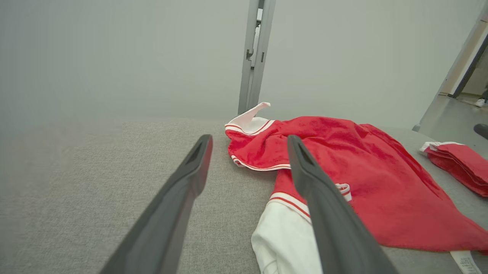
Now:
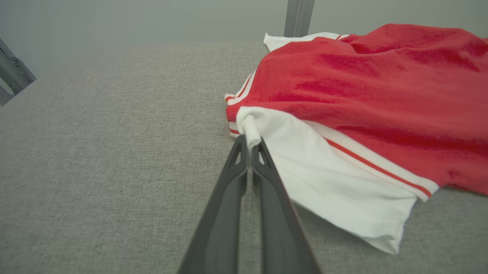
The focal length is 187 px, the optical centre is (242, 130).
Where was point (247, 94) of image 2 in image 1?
hidden
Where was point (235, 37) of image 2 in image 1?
[196, 109]
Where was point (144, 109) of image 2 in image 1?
[109, 178]
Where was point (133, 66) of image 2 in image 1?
[103, 139]
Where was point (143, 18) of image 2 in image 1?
[115, 90]
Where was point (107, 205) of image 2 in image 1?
[72, 256]
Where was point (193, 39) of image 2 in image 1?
[159, 109]
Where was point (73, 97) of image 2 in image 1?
[45, 165]
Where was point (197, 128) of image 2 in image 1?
[150, 194]
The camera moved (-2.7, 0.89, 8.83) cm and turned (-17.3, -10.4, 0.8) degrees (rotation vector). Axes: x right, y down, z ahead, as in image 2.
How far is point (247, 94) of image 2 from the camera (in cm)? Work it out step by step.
Same point in image 1: hidden, so can't triangulate
Depth ≈ 19.3 cm
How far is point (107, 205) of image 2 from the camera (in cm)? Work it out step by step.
Same point in image 1: (72, 256)
Lens distortion: too large to triangulate
Depth ≈ 13.2 cm
